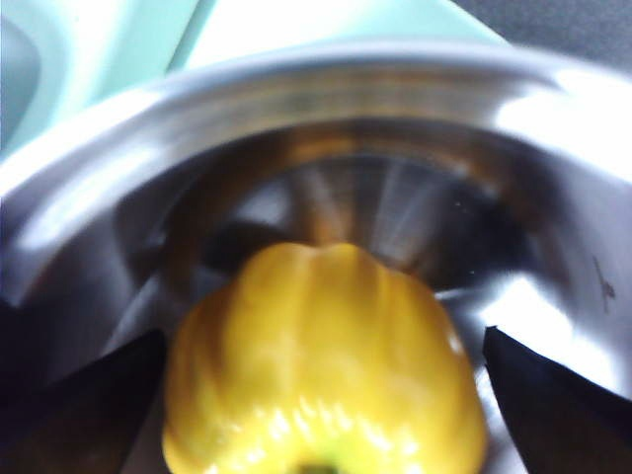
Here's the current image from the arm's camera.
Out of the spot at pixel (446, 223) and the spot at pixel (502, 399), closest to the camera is the spot at pixel (502, 399).
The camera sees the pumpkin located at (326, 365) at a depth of 0.095 m.
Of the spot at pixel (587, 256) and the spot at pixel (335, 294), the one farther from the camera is the spot at pixel (587, 256).
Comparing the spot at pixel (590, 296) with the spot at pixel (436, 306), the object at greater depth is the spot at pixel (590, 296).
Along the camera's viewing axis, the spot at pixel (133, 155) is 0.146 m out.
